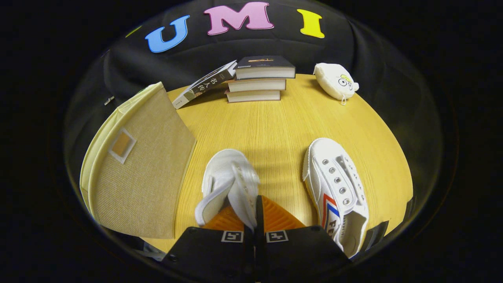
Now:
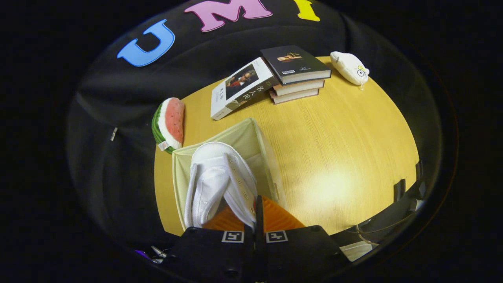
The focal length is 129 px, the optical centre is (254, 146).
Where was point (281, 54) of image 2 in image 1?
[256, 58]
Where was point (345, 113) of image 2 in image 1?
[306, 121]
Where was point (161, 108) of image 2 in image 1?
[145, 88]
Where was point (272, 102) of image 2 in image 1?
[227, 100]
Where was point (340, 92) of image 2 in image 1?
[311, 102]
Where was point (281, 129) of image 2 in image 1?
[216, 124]
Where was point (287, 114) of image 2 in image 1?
[233, 112]
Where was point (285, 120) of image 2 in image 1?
[227, 117]
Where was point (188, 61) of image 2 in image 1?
[187, 58]
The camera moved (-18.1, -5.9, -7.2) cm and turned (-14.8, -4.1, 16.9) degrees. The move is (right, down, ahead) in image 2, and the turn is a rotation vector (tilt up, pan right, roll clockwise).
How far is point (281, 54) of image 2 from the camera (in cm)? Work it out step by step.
In image 1: (256, 58)
Lens distortion: too large to triangulate
Depth by eye ≈ 33.6 cm
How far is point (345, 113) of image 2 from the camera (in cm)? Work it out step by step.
In image 1: (306, 121)
Lens distortion: too large to triangulate
Depth by eye ≈ 32.8 cm
